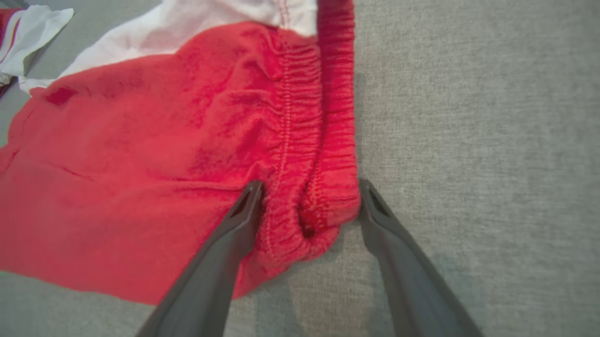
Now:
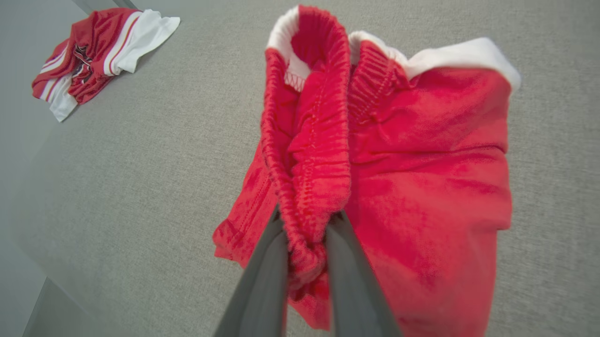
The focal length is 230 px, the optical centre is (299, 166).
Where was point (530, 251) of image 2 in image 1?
[485, 160]
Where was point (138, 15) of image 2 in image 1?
[22, 12]
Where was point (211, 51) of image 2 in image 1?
[96, 29]
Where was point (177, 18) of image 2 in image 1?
[70, 10]
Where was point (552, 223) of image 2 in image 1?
[508, 116]
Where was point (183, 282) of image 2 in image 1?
[62, 309]
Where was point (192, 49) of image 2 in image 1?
[79, 34]
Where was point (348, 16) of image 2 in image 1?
out of view
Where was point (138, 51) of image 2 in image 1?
[24, 52]
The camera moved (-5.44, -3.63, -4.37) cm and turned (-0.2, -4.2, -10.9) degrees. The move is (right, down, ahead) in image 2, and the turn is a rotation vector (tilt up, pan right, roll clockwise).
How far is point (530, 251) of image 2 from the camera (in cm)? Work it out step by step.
In image 1: (485, 160)
Lens distortion: too large to triangulate
Depth ≈ 12.3 cm
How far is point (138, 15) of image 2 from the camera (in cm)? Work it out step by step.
In image 1: (22, 12)
Lens distortion: too large to triangulate
Depth ≈ 35.0 cm
